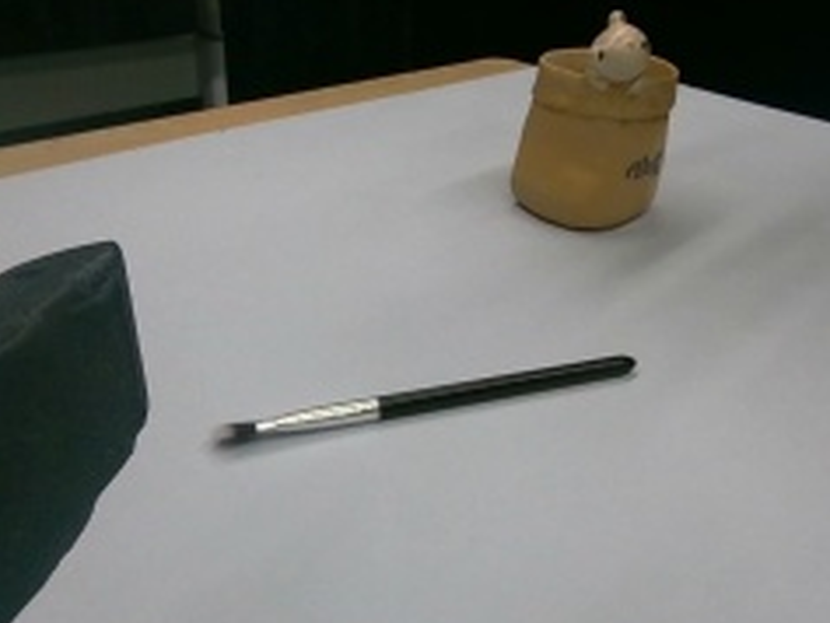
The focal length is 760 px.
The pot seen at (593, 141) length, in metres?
0.106 metres
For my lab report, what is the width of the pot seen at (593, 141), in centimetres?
7.3 centimetres
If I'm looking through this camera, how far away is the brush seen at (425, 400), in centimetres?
26.2 centimetres
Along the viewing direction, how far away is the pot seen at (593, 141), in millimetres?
378 millimetres
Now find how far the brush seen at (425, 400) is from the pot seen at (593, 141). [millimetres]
180 millimetres
